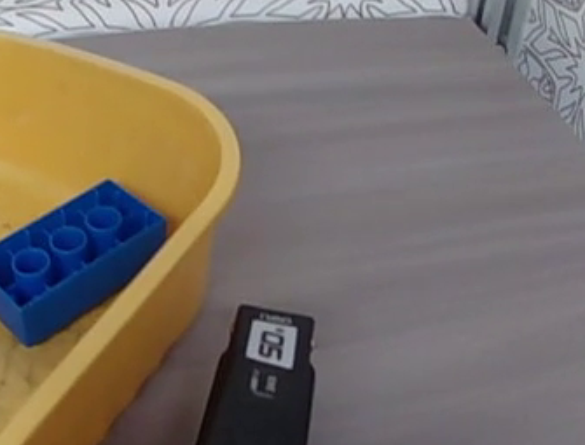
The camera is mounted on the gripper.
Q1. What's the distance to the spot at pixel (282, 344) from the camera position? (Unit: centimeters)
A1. 20.5

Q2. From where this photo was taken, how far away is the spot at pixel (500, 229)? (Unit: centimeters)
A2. 31.4

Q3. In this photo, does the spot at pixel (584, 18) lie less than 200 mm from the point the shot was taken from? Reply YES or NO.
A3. NO

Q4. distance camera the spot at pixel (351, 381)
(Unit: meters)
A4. 0.247

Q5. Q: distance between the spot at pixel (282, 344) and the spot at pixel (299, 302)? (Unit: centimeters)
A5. 6.7

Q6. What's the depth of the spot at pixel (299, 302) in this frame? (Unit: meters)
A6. 0.271

